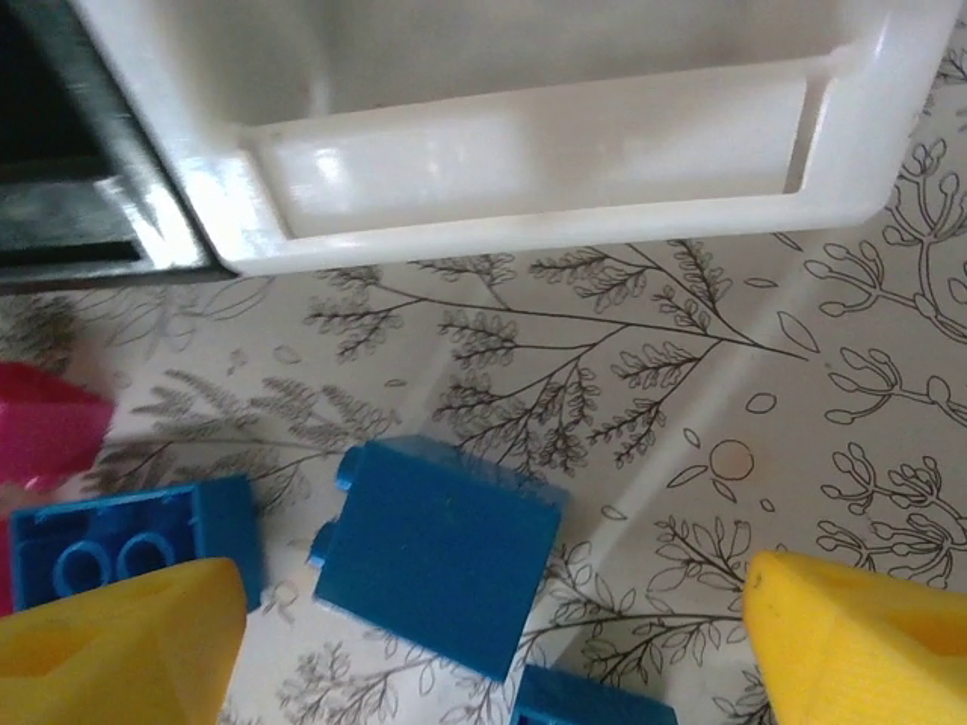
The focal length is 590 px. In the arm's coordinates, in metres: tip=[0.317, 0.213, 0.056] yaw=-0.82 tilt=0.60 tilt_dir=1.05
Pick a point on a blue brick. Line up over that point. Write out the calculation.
Blue brick: at (552, 698)
Where the gripper would land: (511, 566)
Offset right in the image ≈ 0.005 m
Offset up in the image ≈ -0.027 m
Image right, in the arm's axes = (cos(yaw), sin(yaw)) = (cos(-0.82), sin(-0.82)) = (0.682, -0.731)
Image up, in the arm's axes = (-sin(yaw), cos(yaw)) = (0.731, 0.682)
Move = offset right · image right + offset up · image up = 0.005 · (0.682, -0.731) + (-0.027) · (0.731, 0.682) = (-0.016, -0.022) m
Goal = tip + move = (0.317, 0.213) + (-0.016, -0.022) = (0.301, 0.191) m
Length of the move = √((-0.016)² + (-0.022)²) = 0.027 m
Lined up before the move (within 0.02 m)? 0.027 ≥ 0.02, so no
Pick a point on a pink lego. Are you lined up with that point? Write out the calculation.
Pink lego: at (55, 422)
Where the gripper would land: (511, 566)
Offset right in the image ≈ -0.110 m
Offset up in the image ≈ 0.029 m
Image right, in the arm's axes = (cos(yaw), sin(yaw)) = (cos(-0.82), sin(-0.82)) = (0.682, -0.731)
Image up, in the arm's axes = (-sin(yaw), cos(yaw)) = (0.731, 0.682)
Move = offset right · image right + offset up · image up = -0.110 · (0.682, -0.731) + 0.029 · (0.731, 0.682) = (-0.054, 0.100) m
Goal = tip + move = (0.317, 0.213) + (-0.054, 0.100) = (0.263, 0.313) m
Length of the move = √((-0.054)² + 0.100²) = 0.114 m
Lined up (within 0.02 m)? 0.114 ≥ 0.02, so no
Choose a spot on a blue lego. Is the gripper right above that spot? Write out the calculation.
Blue lego: at (79, 547)
Where the gripper would land: (511, 566)
Offset right in the image ≈ -0.096 m
Offset up in the image ≈ 0.001 m
Image right, in the arm's axes = (cos(yaw), sin(yaw)) = (cos(-0.82), sin(-0.82)) = (0.682, -0.731)
Image up, in the arm's axes = (-sin(yaw), cos(yaw)) = (0.731, 0.682)
Move = offset right · image right + offset up · image up = -0.096 · (0.682, -0.731) + 0.001 · (0.731, 0.682) = (-0.065, 0.071) m
Goal = tip + move = (0.317, 0.213) + (-0.065, 0.071) = (0.252, 0.284) m
Length of the move = √((-0.065)² + 0.071²) = 0.096 m
Lined up (within 0.02 m)? 0.096 ≥ 0.02, so no
